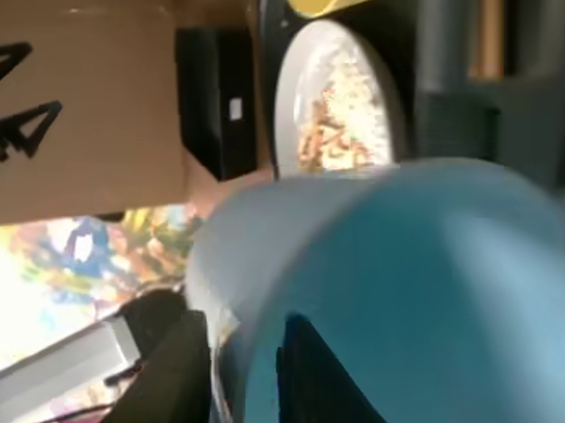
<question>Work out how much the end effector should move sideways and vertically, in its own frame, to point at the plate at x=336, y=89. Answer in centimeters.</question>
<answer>right by 6.9 cm and down by 5.3 cm</answer>
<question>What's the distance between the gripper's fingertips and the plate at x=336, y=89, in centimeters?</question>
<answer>31.2 cm</answer>
